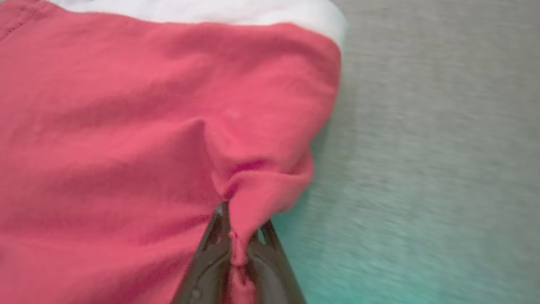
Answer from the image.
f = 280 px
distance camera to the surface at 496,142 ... 11 cm.
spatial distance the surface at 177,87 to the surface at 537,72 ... 16 cm.
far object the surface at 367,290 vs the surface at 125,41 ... The surface at 125,41.
